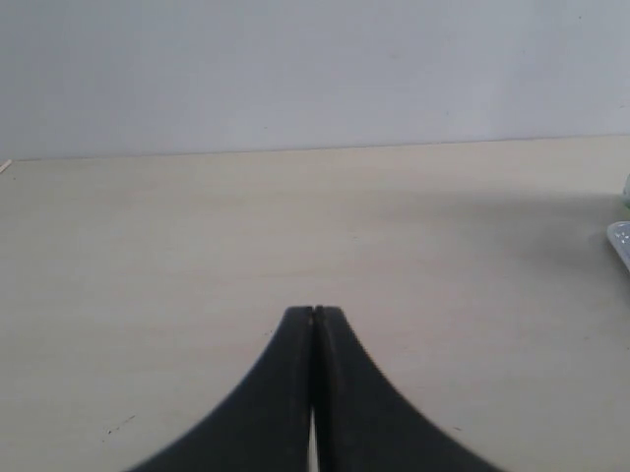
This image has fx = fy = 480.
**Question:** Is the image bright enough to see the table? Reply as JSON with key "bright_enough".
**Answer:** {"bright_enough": true}

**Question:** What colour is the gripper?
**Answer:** The gripper is a dark, almost black colour.

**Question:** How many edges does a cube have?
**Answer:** Twelve edges

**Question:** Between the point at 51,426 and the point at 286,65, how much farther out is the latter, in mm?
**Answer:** 286 mm

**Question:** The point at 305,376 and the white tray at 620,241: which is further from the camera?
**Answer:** The white tray at 620,241

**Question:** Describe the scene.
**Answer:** A mostly empty, pale tabletop stretches out in front of a plain wall. A dark, pointed gripper reaches in from the bottom centre. At the right edge, a greyish object and a greenish one are only partly in view.

